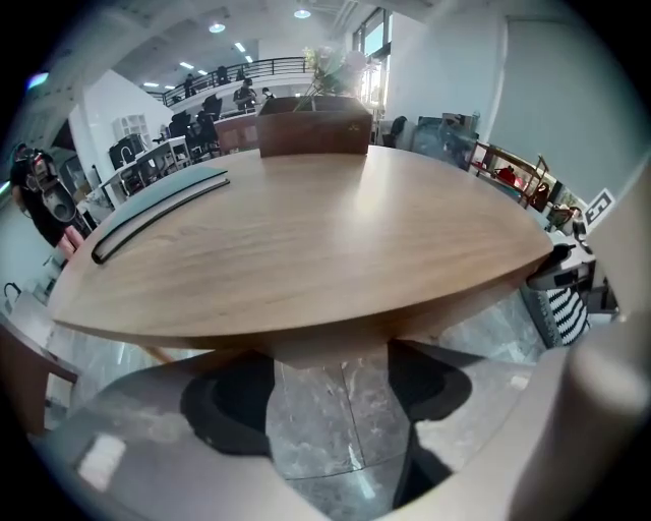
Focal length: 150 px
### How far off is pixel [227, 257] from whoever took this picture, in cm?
5.6

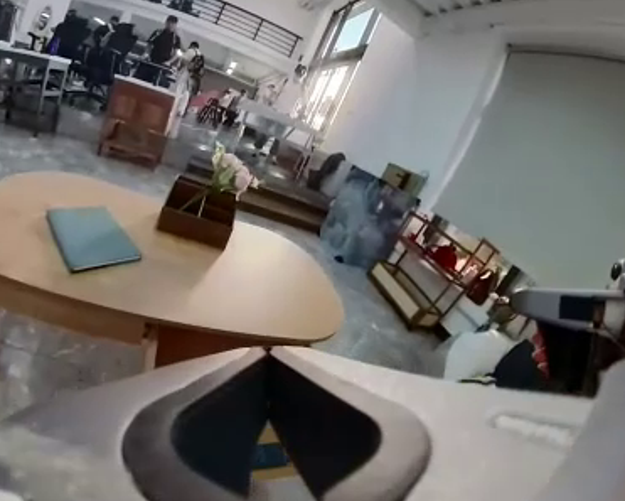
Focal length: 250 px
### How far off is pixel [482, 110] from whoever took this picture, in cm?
192.4

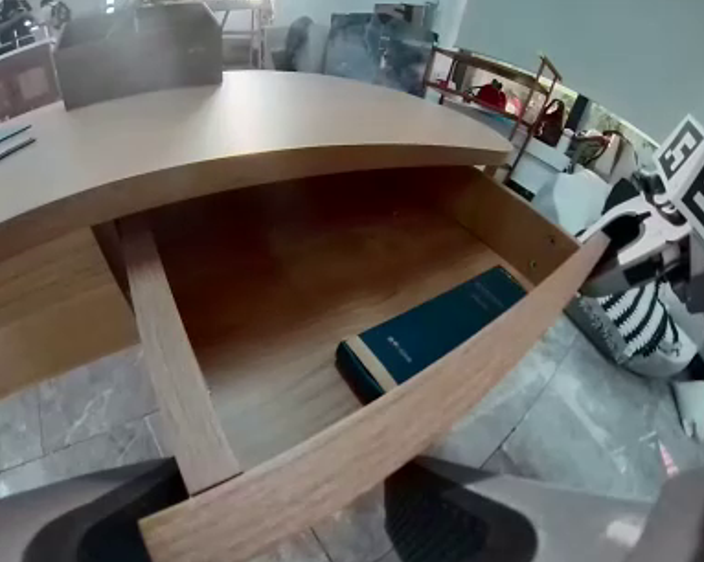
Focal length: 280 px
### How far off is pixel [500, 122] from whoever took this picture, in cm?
152.3

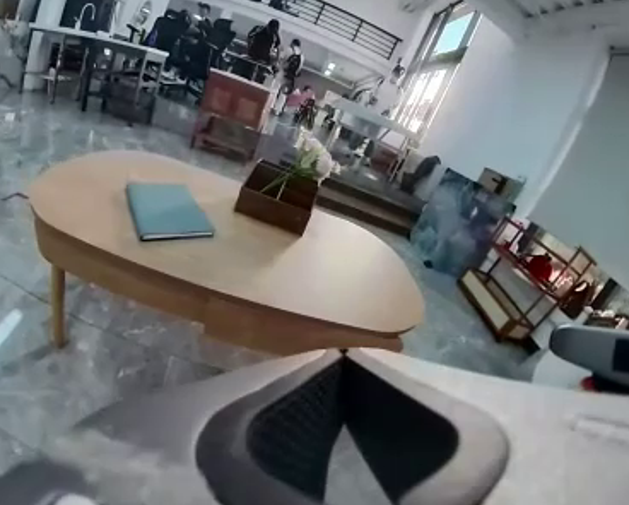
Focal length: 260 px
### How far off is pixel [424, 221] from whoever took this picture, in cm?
217.6

